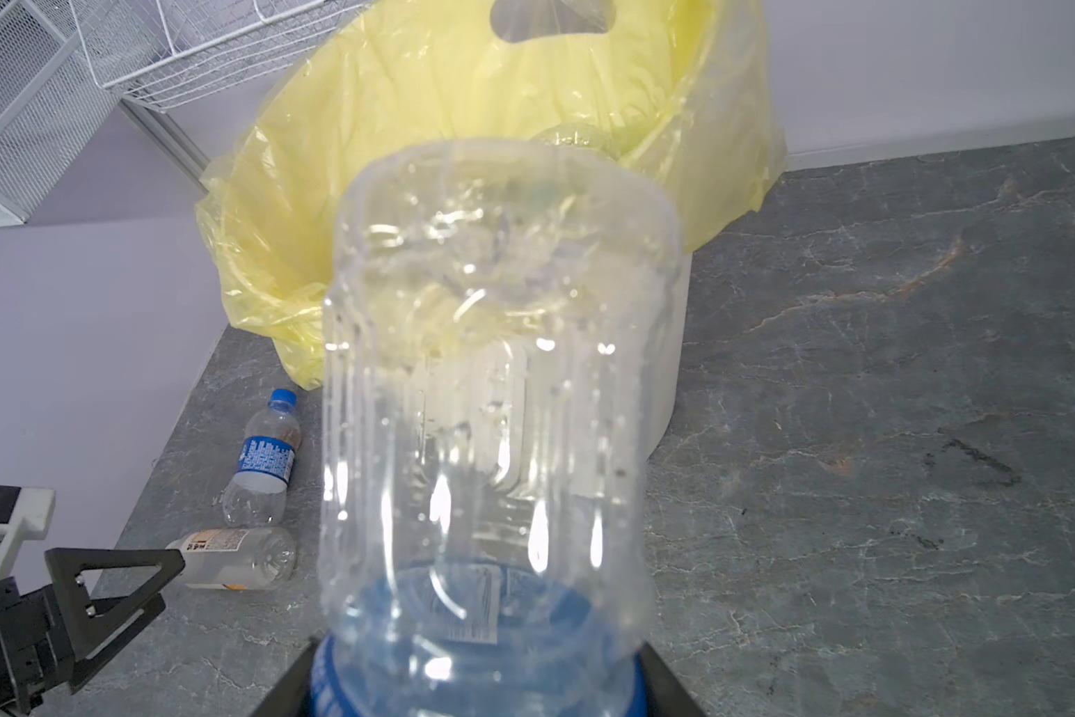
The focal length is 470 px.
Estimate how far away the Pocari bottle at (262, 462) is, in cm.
54.1
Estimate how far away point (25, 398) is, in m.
0.573
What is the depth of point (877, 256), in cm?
41.7
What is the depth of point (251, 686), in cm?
46.2
